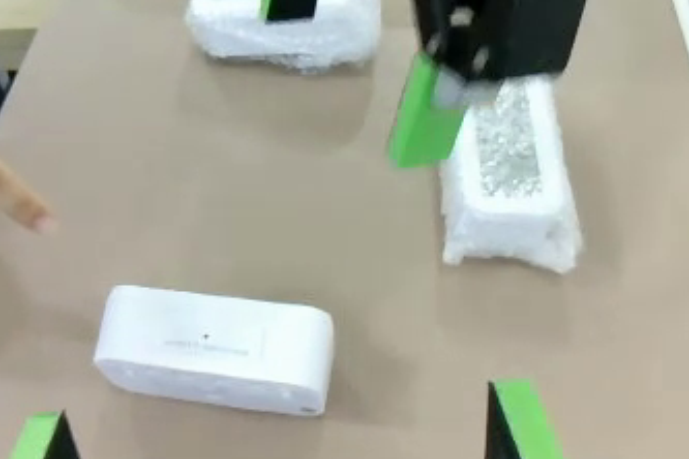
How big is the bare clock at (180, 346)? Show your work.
Physical size ≈ 13.4 cm
Endpoints: (97, 337), (332, 364)
Apparent size = √((332 - 97)² + (364 - 337)²) = 237 px
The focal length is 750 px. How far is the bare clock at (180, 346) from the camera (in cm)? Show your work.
Distance from the camera = focal length · physical size / apparent size = 750 · 13.4 / 237 = 42.4 cm
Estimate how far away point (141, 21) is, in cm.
66.3
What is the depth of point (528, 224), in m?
0.47
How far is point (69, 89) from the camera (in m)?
0.62
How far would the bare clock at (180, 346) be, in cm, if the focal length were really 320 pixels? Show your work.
Distance from the camera = focal length · physical size / apparent size = 320 · 13.4 / 237 = 18.1 cm
